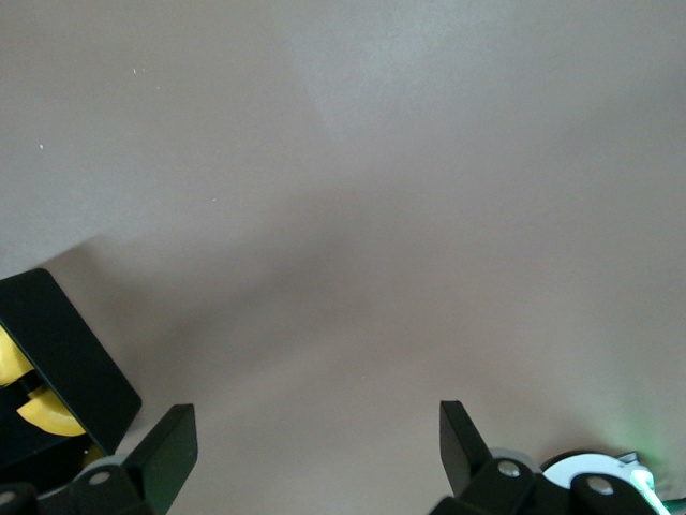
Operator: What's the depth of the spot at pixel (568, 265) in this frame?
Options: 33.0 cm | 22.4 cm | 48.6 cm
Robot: 48.6 cm
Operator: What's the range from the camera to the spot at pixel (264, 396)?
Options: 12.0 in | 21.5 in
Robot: 21.5 in
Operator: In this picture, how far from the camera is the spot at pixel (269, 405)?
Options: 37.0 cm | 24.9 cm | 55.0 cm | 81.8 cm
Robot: 55.0 cm
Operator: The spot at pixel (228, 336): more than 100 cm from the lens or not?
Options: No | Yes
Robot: No
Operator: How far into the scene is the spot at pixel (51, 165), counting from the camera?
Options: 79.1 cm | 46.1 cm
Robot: 46.1 cm
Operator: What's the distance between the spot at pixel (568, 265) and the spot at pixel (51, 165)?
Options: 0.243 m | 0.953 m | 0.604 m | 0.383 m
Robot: 0.604 m
